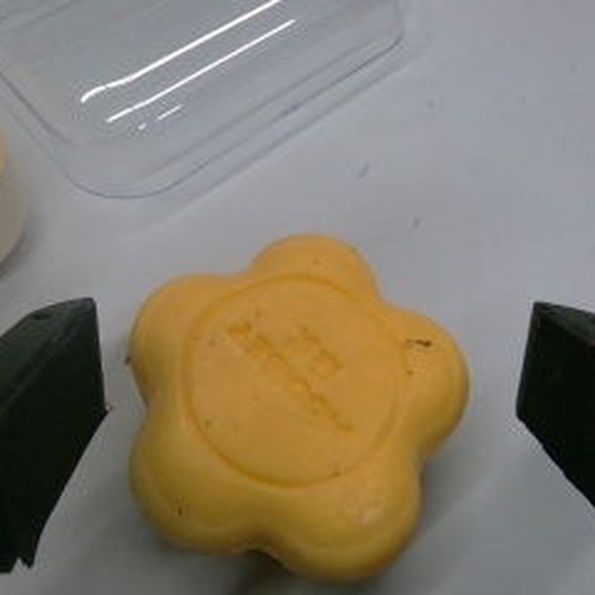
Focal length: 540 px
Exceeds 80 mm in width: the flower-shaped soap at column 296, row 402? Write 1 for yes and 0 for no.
0

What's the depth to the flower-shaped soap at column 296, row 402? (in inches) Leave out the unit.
3.5

